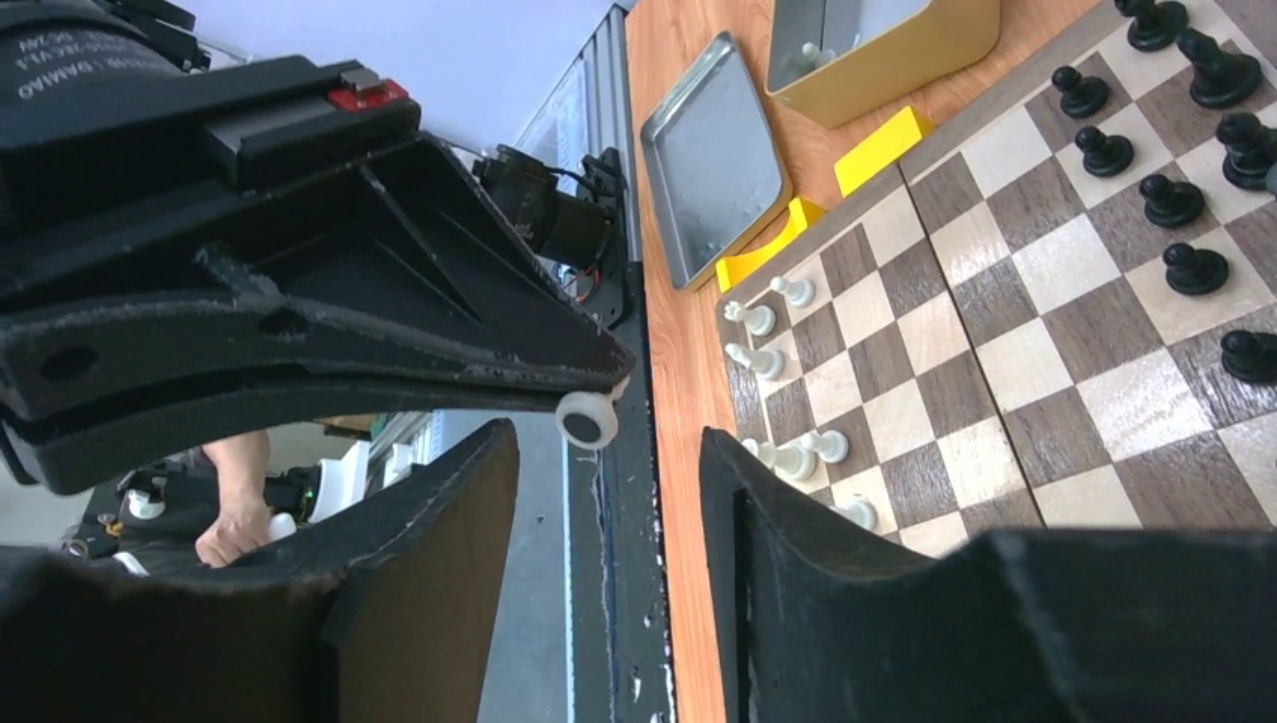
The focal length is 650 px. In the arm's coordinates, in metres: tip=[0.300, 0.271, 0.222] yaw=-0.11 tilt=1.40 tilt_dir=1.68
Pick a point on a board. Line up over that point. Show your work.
Board: pixel (1137, 436)
Spot straight below the gripper: (989, 517)
Offset right in the image ≈ 0.055 m
Offset up in the image ≈ 0.020 m
Image right, in the arm's axes = (cos(yaw), sin(yaw)) = (cos(-0.11), sin(-0.11)) = (0.994, -0.110)
Image up, in the arm's axes = (-sin(yaw), cos(yaw)) = (0.110, 0.994)
Move = offset right × image right + offset up × image up = 0.055 × (0.994, -0.110) + 0.020 × (0.110, 0.994) = (0.057, 0.014) m
Target = tip + move = (0.300, 0.271) + (0.057, 0.014) = (0.357, 0.285) m
Distance to move = √(0.057² + 0.014²) = 0.059 m
Lined up before the move (within 0.02 m)? 0.059 ≥ 0.02, so no
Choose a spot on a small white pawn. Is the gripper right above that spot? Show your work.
Small white pawn: pixel (764, 362)
Spot straight below the gripper: (989, 517)
Offset right in the image ≈ -0.099 m
Offset up in the image ≈ 0.099 m
Image right, in the arm's axes = (cos(yaw), sin(yaw)) = (cos(-0.11), sin(-0.11)) = (0.994, -0.110)
Image up, in the arm's axes = (-sin(yaw), cos(yaw)) = (0.110, 0.994)
Move = offset right × image right + offset up × image up = -0.099 × (0.994, -0.110) + 0.099 × (0.110, 0.994) = (-0.088, 0.109) m
Target = tip + move = (0.300, 0.271) + (-0.088, 0.109) = (0.212, 0.380) m
Distance to move = √((-0.088)² + 0.109²) = 0.140 m
Lined up (within 0.02 m)? 0.140 ≥ 0.02, so no
